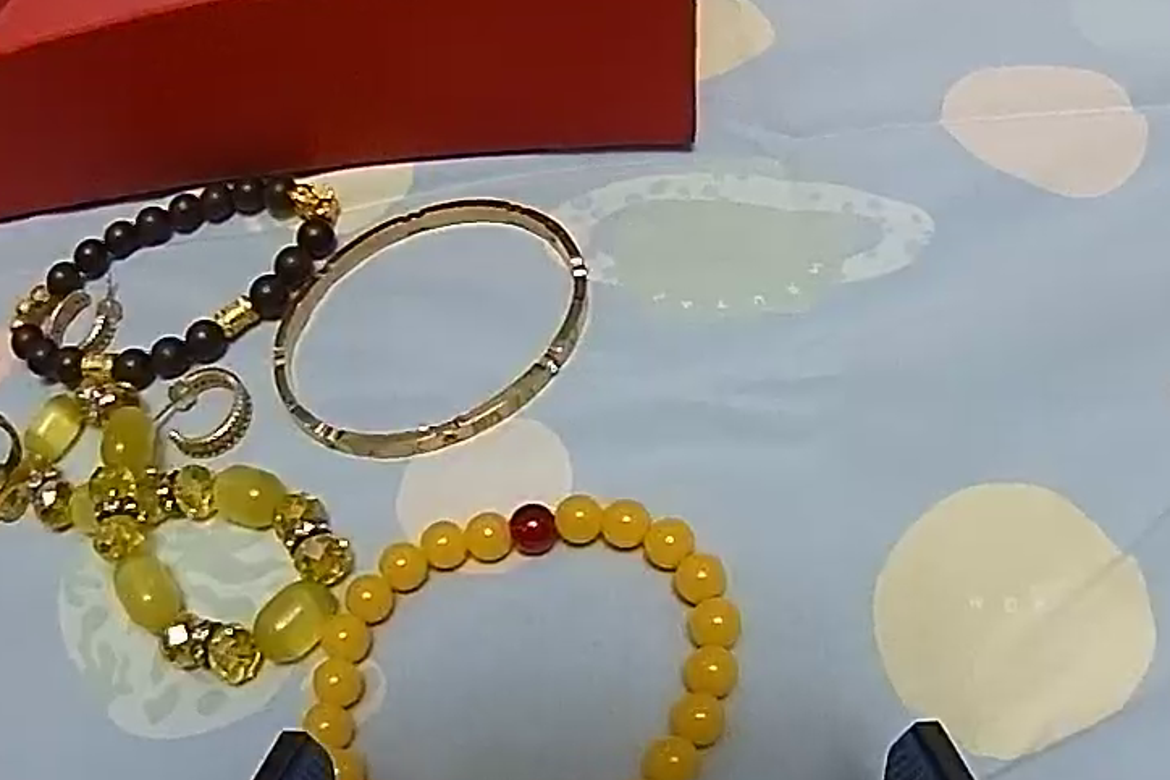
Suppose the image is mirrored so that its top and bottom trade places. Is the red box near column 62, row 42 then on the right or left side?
left
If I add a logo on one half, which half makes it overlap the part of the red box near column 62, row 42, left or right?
left
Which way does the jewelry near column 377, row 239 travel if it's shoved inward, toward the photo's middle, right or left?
right
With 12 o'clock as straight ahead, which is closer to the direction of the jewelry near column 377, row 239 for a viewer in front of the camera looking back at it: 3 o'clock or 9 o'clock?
3 o'clock
